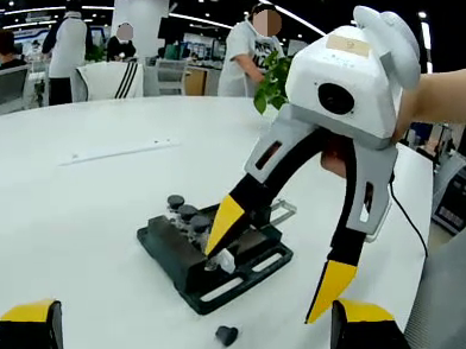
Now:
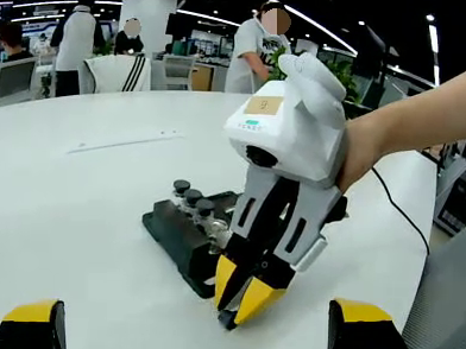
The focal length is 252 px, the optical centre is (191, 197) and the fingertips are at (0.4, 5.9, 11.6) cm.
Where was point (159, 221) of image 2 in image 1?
[154, 237]
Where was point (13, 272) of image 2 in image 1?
[9, 287]
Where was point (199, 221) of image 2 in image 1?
[194, 238]
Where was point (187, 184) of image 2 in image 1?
[181, 200]
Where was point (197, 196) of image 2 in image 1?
[192, 212]
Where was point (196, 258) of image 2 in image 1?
[192, 275]
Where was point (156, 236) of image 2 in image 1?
[151, 252]
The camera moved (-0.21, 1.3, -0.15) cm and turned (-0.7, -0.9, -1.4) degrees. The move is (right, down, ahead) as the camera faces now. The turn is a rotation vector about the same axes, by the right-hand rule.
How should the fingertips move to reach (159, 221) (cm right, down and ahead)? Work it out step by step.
In image 1: (154, 237)
Lens distortion: small
Without the rotation = (154, 237) rotated by (0.7, 0.9, 1.4) degrees = (157, 233)
Shift in y = 233 - 221 = 12 px
Pixels from centre = 233 - 197 = 36 px
Depth = (focal length * move down - pixels from centre * move ahead) / shift = (252 * 1.3 - 36 * (-0.15)) / 12 = (327.6 - (-5.4)) / 12 = 333 / 12 = 27.8 cm
Right of the camera = (x - centre x) * depth / focal length = (159 - 191) * 27.8 / 252 = -3.5 cm
Down from the camera = (y - centre y) * depth / focal length = (221 - 197) * 27.8 / 252 = 2.6 cm
Offset = (right, down, depth) - fingertips = (-3.5, 2.6, 27.8) - (0.4, 5.9, 11.6) = (-3.9, -3.3, 16.2) cm
Between the fingers? no
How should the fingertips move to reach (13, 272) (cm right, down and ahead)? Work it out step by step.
In image 1: (9, 287)
Lens distortion: too large to triangulate
Depth by eye ≈ 21.0 cm
Right of the camera ≈ -18.9 cm
Down from the camera ≈ 8.0 cm
Offset = (right, down, depth) - fingertips = (-18.9, 8.0, 21.0) - (0.4, 5.9, 11.6) = (-19.3, 2.1, 9.4) cm
Between the fingers? no
